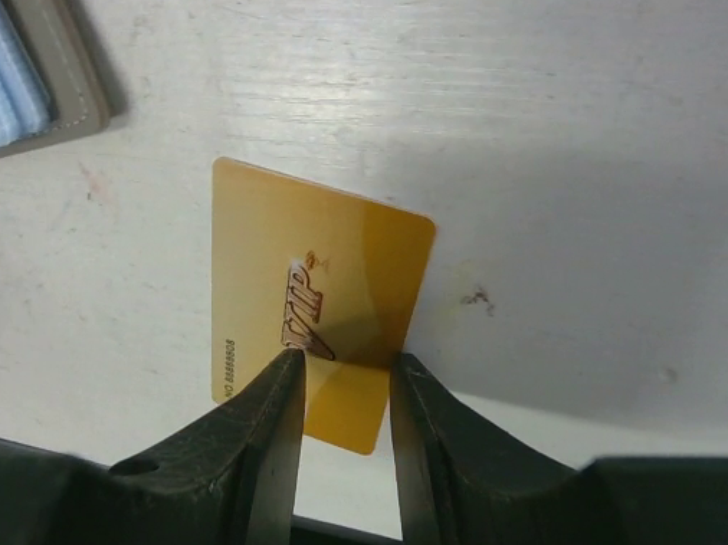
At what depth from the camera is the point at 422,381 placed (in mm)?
116

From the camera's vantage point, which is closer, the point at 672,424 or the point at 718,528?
the point at 718,528

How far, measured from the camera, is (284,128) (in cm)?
12.2

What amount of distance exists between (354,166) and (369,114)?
12 mm

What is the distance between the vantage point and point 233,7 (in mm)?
111

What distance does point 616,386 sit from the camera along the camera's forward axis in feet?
0.436

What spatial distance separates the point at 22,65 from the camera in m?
0.118

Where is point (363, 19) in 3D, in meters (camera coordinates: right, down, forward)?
(0.000, -0.047, 0.105)

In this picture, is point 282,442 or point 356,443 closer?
point 282,442

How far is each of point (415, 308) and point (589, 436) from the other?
5.6 centimetres

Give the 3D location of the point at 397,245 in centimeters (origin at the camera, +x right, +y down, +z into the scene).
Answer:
(0.8, -0.6, 12.9)

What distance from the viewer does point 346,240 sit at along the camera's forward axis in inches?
5.21

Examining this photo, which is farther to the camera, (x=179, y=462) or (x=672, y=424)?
(x=672, y=424)

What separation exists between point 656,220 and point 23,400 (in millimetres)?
221

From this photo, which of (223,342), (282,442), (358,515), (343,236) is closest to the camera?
(282,442)

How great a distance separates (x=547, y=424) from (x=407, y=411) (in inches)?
2.28

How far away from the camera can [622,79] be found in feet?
0.324

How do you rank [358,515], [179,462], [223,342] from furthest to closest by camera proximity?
[358,515], [223,342], [179,462]

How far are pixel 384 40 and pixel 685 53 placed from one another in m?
0.051

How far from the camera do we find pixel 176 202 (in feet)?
0.461

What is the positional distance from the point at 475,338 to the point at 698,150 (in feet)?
0.201

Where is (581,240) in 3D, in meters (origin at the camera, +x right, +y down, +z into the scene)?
(0.045, -0.006, 0.116)

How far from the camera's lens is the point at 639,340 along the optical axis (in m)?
0.125
